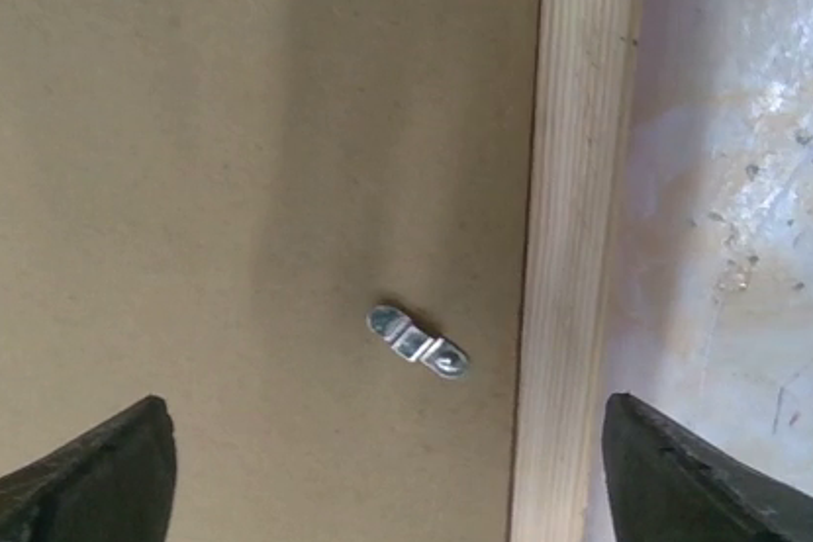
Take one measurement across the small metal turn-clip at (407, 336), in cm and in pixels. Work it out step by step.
Real size ≈ 2.6 cm
Endpoints: (368, 312), (466, 374)
Size in pixels = sqrt((466 - 368)^2 + (374 - 312)^2) = 116 px
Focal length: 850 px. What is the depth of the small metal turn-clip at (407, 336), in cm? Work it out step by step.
Distance from the camera = focal length * real size / size in pixels = 850 * 2.6 / 116 = 19.1 cm
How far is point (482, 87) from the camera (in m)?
0.159
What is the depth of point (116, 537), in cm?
11.5
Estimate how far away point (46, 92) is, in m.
0.175
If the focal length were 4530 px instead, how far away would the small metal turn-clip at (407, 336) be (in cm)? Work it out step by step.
Distance from the camera = focal length * real size / size in pixels = 4530 * 2.6 / 116 = 101.5 cm
